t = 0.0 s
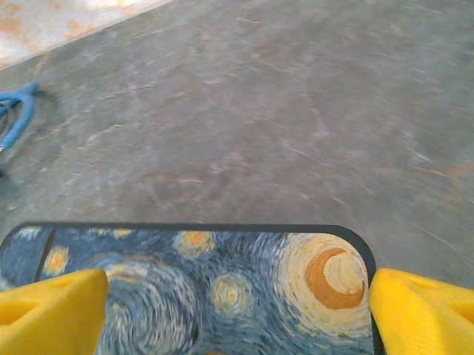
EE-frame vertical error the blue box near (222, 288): down by 1.7 cm
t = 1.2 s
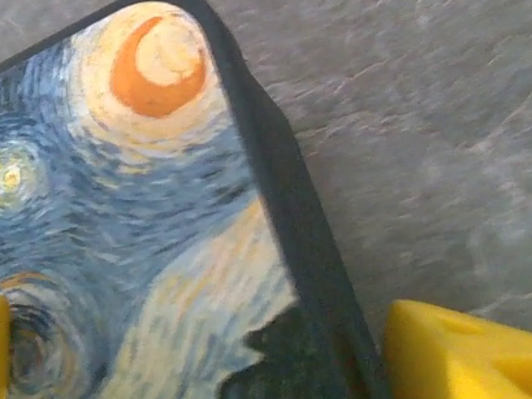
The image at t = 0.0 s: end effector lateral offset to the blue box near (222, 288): left by 0.7 cm
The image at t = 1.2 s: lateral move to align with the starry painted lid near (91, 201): left by 2.1 cm
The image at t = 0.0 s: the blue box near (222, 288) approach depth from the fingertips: 1.3 cm
